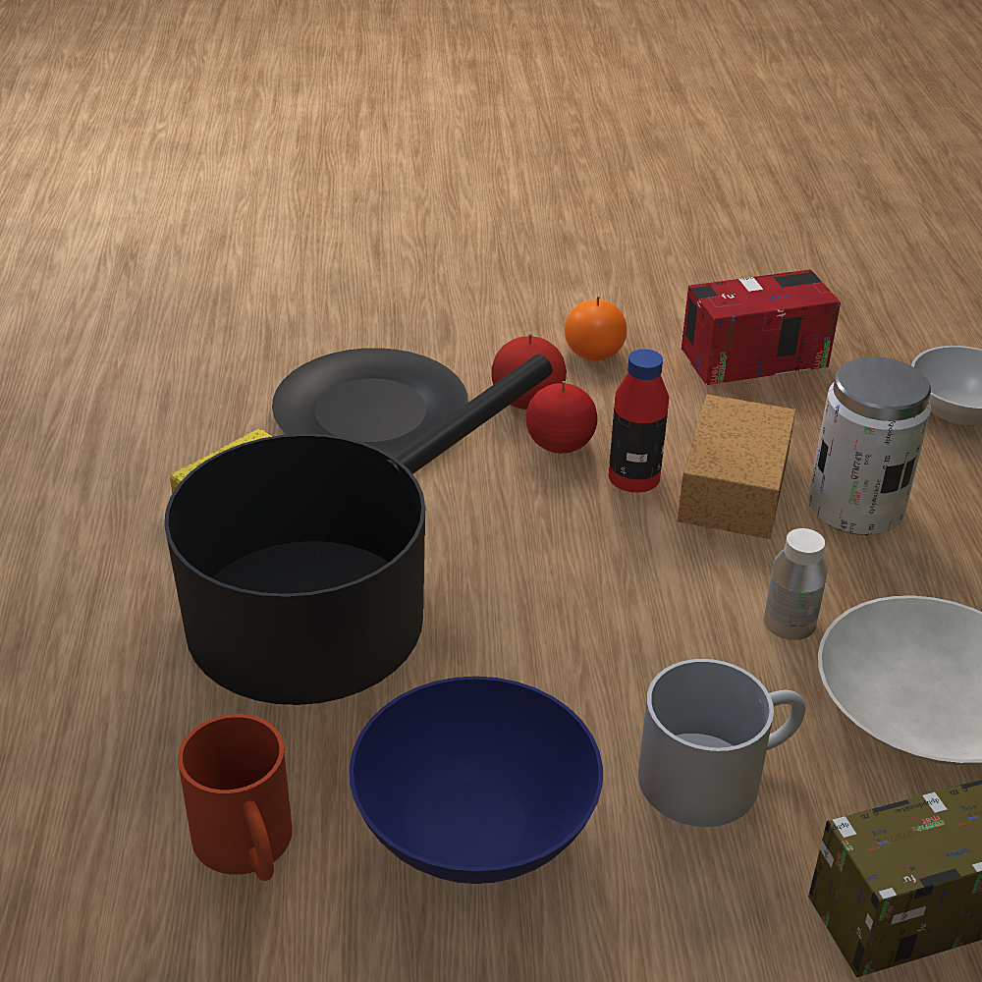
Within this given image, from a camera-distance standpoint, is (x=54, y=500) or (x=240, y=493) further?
(x=54, y=500)

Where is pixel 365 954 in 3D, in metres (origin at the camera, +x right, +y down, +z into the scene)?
(-0.081, 0.301, 0.950)

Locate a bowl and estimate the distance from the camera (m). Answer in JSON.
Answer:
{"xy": [475, 778], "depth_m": 1.063}

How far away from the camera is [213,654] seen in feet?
3.665

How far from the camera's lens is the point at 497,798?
1.049m

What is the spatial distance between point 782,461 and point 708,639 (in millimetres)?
195

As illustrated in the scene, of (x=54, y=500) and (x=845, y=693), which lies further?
(x=54, y=500)

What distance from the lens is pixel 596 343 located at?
1476mm

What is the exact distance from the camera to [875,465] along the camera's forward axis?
124.2 cm

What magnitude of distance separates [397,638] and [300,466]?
183 millimetres

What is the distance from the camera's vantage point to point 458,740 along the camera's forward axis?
1.071 m

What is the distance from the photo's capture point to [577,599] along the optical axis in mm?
1223

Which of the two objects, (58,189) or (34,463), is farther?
(58,189)

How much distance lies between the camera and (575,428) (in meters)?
1.347

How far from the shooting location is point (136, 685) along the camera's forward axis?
113.6cm

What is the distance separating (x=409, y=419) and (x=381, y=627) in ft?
1.158

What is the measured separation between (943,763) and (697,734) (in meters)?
0.177

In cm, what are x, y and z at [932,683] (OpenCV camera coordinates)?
(34.7, 15.2, 114.7)
